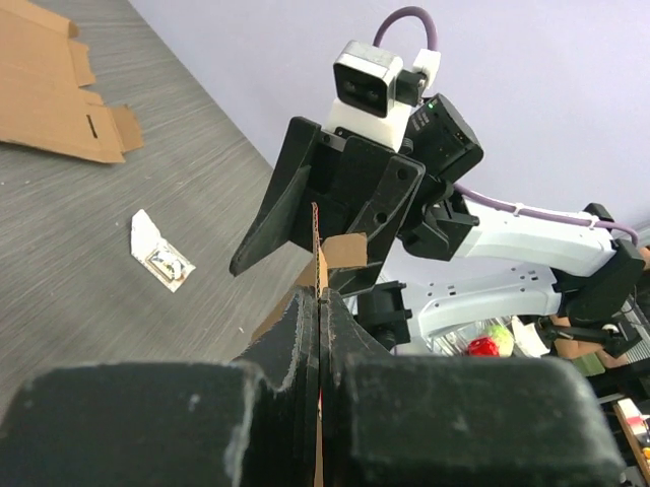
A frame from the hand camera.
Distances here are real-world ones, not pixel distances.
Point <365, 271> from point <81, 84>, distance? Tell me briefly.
~46.4cm
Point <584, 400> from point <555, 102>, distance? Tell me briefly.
~72.3cm
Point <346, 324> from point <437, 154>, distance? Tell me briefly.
~26.9cm
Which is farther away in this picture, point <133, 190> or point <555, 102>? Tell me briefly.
Point <555, 102> is further away.
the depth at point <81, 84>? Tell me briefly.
About 51.0cm.
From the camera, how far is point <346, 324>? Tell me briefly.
Point <346, 324> sits about 10.1cm away.
